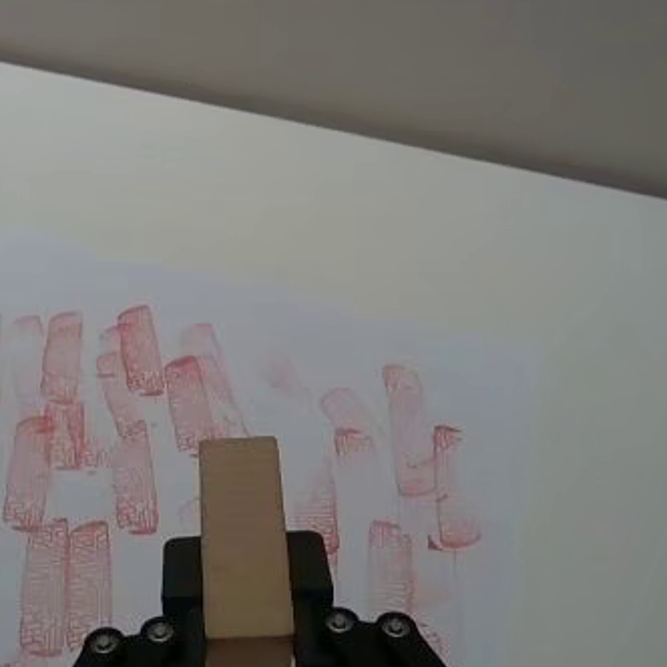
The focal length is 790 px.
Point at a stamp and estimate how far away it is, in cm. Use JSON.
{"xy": [244, 513], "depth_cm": 16.5}
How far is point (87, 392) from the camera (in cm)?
27.0
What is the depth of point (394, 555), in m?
0.23
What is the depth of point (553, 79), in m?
0.31
